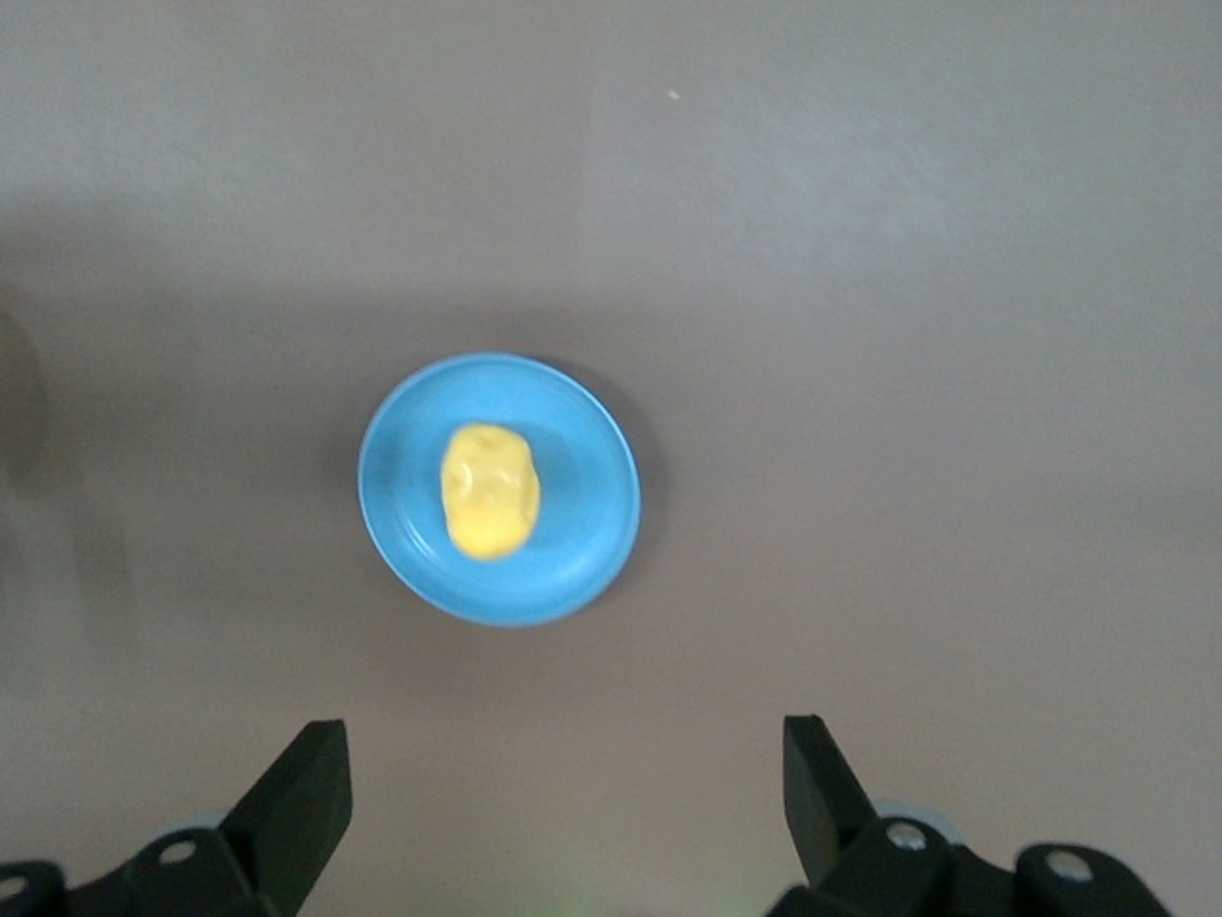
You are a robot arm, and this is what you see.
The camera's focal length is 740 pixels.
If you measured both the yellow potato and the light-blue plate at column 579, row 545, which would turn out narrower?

The yellow potato

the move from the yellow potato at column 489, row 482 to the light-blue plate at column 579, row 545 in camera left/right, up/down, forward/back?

Right 5.4cm / down 4.7cm / forward 6.0cm

